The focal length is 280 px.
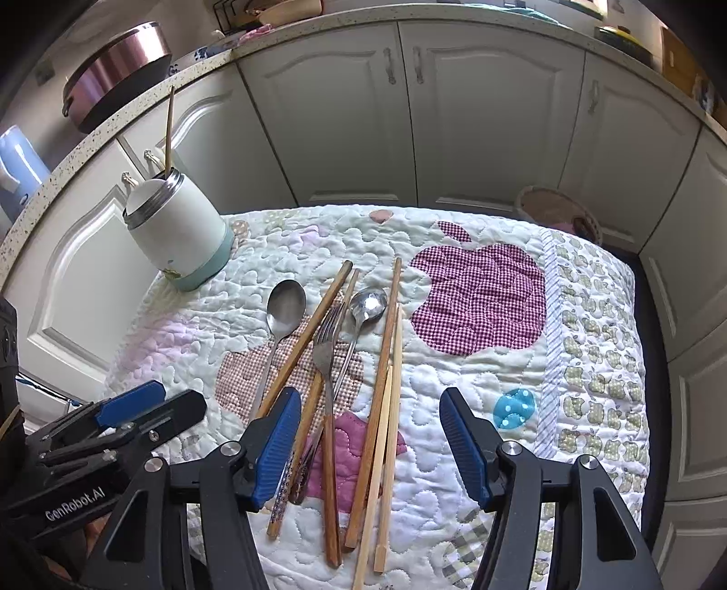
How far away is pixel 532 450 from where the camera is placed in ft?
0.52

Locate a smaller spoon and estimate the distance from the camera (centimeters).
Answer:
(365,308), 23.8 centimeters

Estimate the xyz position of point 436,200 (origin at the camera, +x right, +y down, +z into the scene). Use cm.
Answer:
(23.5, -40.7, 85.4)

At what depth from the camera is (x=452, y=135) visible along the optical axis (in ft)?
2.04

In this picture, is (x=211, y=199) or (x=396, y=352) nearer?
(x=396, y=352)

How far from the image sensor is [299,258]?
0.28 meters

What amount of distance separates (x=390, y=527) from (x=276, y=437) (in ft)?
0.43

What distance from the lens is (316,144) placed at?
2.435 feet

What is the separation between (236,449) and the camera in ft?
0.23

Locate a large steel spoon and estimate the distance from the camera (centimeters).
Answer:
[283, 313], 24.6 centimeters

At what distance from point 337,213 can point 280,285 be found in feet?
0.36

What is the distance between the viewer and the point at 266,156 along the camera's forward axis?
29.62 inches

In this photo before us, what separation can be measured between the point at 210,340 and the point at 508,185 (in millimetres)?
871

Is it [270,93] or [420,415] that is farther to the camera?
[270,93]

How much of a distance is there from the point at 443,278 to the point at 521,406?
4.98 inches

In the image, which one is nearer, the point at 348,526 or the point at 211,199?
the point at 348,526

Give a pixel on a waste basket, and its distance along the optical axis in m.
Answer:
(560, 213), 0.648 m

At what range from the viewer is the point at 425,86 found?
504mm

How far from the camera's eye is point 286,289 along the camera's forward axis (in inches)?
9.68

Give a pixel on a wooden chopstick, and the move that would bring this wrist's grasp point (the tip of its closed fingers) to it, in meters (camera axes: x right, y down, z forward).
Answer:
(169, 128), offset (-0.219, -0.252, 0.066)

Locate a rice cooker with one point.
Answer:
[113, 68]

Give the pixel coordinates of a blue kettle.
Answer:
[18,163]

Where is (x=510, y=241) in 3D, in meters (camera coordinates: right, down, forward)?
(0.141, -0.079, 0.239)
